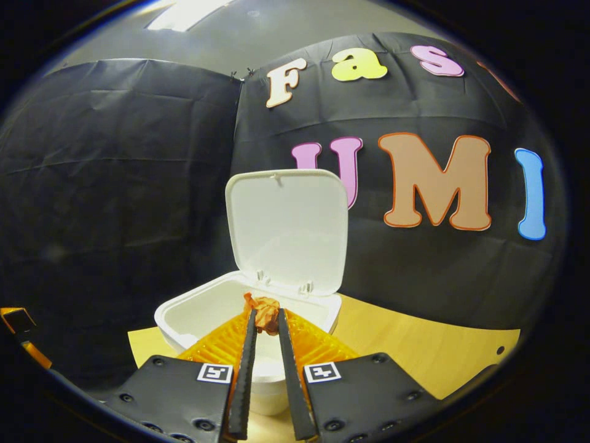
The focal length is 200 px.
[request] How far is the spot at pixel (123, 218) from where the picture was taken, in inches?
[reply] ~31.9 in.
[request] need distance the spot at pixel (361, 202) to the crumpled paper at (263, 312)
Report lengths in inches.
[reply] ~24.6 in.
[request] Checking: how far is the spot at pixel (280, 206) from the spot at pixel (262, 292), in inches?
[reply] ~6.1 in.
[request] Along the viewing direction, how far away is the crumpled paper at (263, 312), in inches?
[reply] ~5.6 in.
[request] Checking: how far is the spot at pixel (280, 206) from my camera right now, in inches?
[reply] ~11.4 in.
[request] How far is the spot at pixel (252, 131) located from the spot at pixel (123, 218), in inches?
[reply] ~36.7 in.
